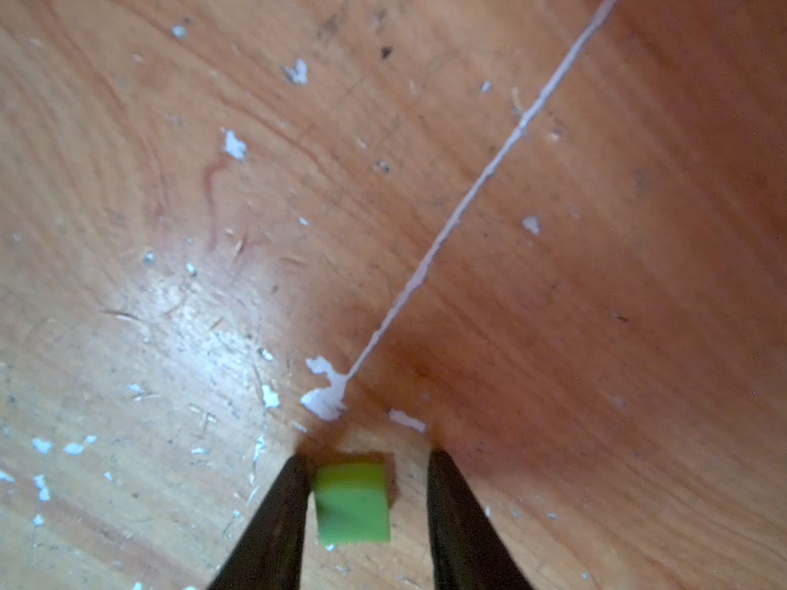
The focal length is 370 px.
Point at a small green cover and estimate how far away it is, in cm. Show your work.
Position in the image: (348, 485)
Endpoints: (316, 506), (387, 500)
Size in the image = √((387 - 316)² + (506 - 500)²) = 71 px
Real size ≈ 1.8 cm
Depth = focal length × real size / size in the image = 370 × 1.8 / 71 = 9.4 cm
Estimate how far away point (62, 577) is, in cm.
11.2
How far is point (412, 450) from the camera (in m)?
0.097
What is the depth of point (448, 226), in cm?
8.0
